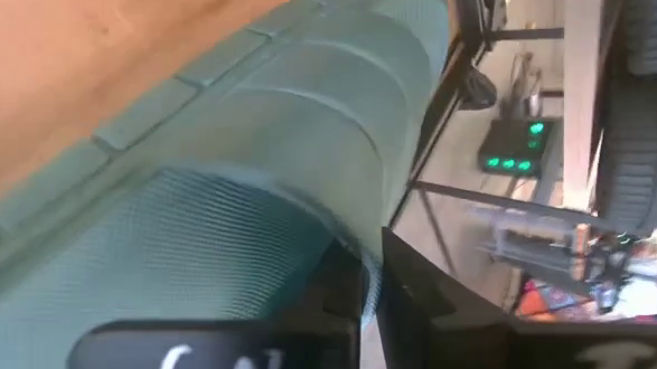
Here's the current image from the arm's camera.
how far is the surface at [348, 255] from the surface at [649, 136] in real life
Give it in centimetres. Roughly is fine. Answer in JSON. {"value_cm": 16}
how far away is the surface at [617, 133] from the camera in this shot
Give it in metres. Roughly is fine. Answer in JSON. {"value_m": 0.17}
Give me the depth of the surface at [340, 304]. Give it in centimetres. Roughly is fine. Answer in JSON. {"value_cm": 6}
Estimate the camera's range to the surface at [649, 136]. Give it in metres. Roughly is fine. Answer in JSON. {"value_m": 0.16}
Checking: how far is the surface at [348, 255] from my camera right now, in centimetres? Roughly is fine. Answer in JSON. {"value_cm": 8}
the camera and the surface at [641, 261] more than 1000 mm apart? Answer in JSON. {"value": true}
